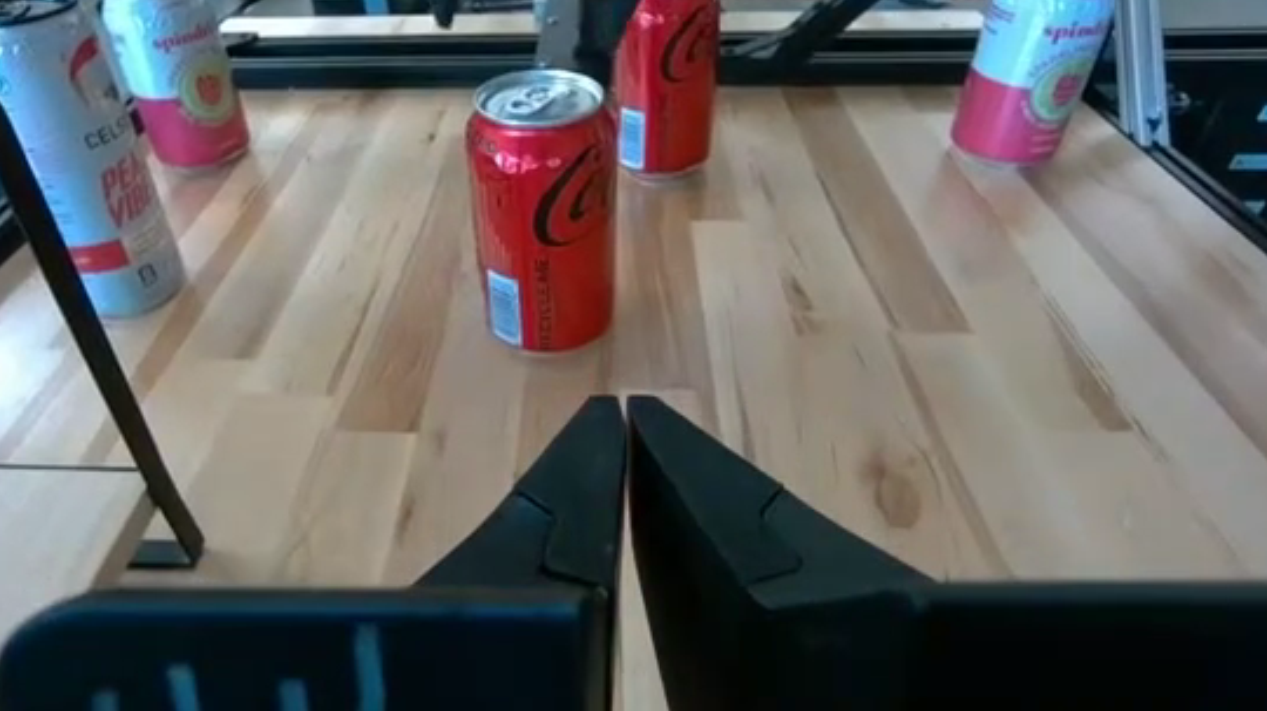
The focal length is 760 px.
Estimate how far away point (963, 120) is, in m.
0.51
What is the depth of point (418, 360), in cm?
37.3
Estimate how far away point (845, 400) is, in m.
0.34
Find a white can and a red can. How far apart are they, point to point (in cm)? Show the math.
White can: pixel (22, 43), depth: about 31.7 cm
Red can: pixel (543, 120), depth: about 29.8 cm
Offset across the image: about 22.3 cm
Depth offset = 31.7 - 29.8 = 1.9 cm
Total distance = sqrt(offset across the image^2 + depth offset^2) = sqrt(22.3^2 + 1.9^2) = 22.4 cm
